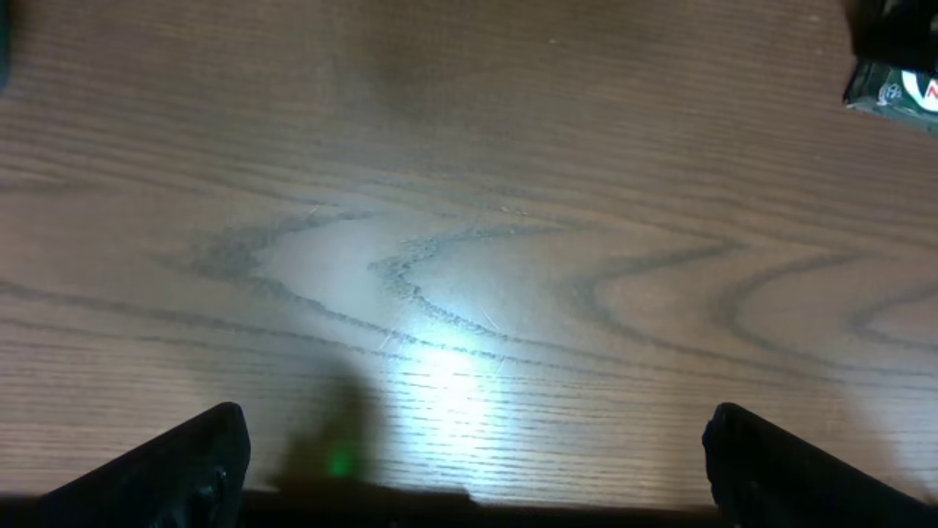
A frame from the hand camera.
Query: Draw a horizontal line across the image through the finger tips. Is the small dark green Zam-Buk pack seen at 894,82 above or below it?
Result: above
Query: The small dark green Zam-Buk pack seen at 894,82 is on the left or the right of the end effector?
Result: right
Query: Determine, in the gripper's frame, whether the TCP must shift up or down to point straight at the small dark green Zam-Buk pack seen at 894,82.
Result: up
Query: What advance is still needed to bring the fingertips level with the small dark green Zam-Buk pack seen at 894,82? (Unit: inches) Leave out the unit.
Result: 7.9
